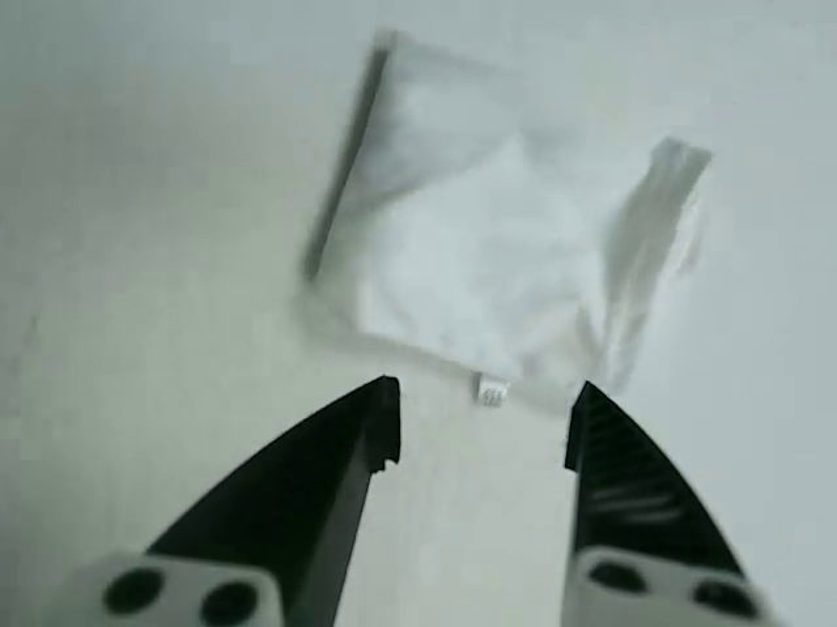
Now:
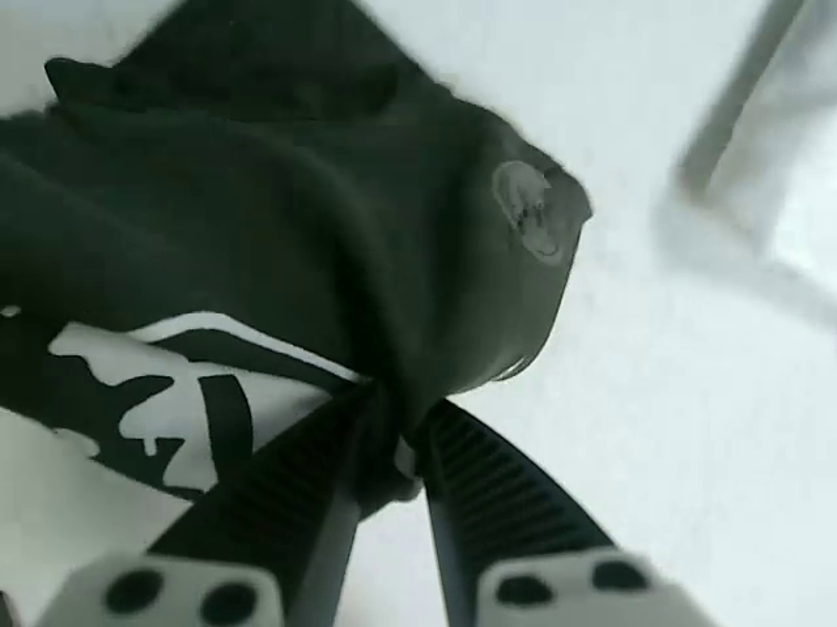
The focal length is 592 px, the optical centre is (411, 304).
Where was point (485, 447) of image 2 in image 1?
on the gripper
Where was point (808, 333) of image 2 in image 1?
[440, 374]
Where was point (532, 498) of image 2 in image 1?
on the gripper
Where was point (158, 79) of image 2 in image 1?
out of view
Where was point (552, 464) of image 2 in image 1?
hidden
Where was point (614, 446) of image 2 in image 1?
hidden
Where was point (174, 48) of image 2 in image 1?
out of view
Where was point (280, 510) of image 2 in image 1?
on the gripper
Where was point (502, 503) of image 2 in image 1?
on the gripper
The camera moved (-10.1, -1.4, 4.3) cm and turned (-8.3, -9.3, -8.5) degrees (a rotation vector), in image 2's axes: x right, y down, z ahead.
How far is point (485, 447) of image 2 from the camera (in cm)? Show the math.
Match in image 1: it moves with the camera, so can't triangulate
Depth: about 11.3 cm
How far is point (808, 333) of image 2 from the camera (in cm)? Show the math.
Match in image 1: (440, 374)
Lens distortion: small
Corrected for the turn = (440, 374) rotated by (8.3, 9.3, 8.5) degrees = (533, 299)
Shift in x = 533 - 808 = -275 px
Pixels from centre = 533 - 411 = 122 px
Depth = (focal length * move right - pixels from centre * move ahead) / shift = (592 * (-10.1) - 122 * 4.3) / (-275) = (-5979.2 - 524.6) / (-275) = -6503.8 / (-275) = 23.7 cm
